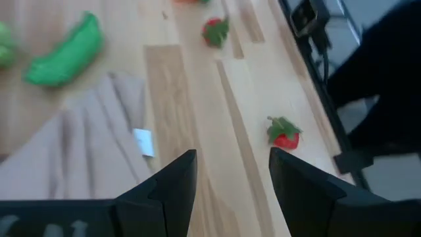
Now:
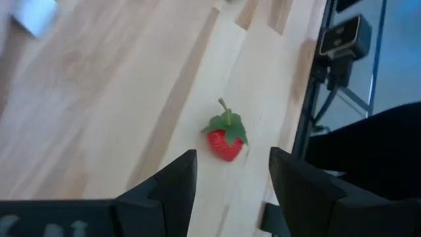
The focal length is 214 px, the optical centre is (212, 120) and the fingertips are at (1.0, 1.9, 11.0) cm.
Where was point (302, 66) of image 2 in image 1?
[292, 51]
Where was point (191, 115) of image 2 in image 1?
[255, 136]
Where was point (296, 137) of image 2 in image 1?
[321, 99]
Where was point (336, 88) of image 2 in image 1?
[325, 52]
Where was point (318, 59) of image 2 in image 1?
[299, 39]
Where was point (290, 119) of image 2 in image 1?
[309, 90]
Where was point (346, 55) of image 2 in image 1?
[317, 26]
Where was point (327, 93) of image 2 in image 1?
[321, 57]
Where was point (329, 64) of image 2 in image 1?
[308, 38]
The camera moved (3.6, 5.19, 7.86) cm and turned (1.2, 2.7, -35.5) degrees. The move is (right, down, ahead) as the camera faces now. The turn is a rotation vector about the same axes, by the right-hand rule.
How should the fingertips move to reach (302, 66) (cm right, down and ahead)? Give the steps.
Same point in image 1: (292, 51)
Lens distortion: small
Without the rotation = (292, 51) rotated by (-1.2, -2.7, 35.5) degrees = (304, 112)
Parallax in y = 112 − 66 = 46 px
Pixels from centre = 112 − 120 = -8 px
Depth = (focal length × move down − pixels from centre × move ahead) / parallax = (214 × 5.19 − (-8) × 7.86) / 46 = (1110.66 − (-62.88)) / 46 = 1173.54 / 46 = 25.5 cm
Right of the camera = (x − centre x) × depth / focal length = (302 − 212) × 25.5 / 214 = 10.7 cm
Down from the camera = (y − centre y) × depth / focal length = (66 − 120) × 25.5 / 214 = -6.4 cm
Offset = (right, down, depth) − fingertips = (10.7, -6.4, 25.5) − (1.0, 1.9, 11.0) = (9.7, -8.3, 14.5) cm
Is that point where the fingertips would close? no
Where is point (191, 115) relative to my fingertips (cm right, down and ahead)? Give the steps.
Same point in image 1: (255, 136)
Lens distortion: small
Without the rotation = (255, 136) rotated by (-1.2, -2.7, 35.5) degrees = (227, 159)
Parallax in y = 159 − 115 = 44 px
Pixels from centre = 159 − 120 = 39 px
Depth = (focal length × move down − pixels from centre × move ahead) / parallax = (214 × 5.19 − 39 × 7.86) / 44 = (1110.66 − 306.54) / 44 = 804.12 / 44 = 18.3 cm
Right of the camera = (x − centre x) × depth / focal length = (191 − 212) × 18.3 / 214 = -1.8 cm
Down from the camera = (y − centre y) × depth / focal length = (115 − 120) × 18.3 / 214 = -0.4 cm
Offset = (right, down, depth) − fingertips = (-1.8, -0.4, 18.3) − (1.0, 1.9, 11.0) = (-2.8, -2.3, 7.3) cm
Is that point where the fingertips would close? no
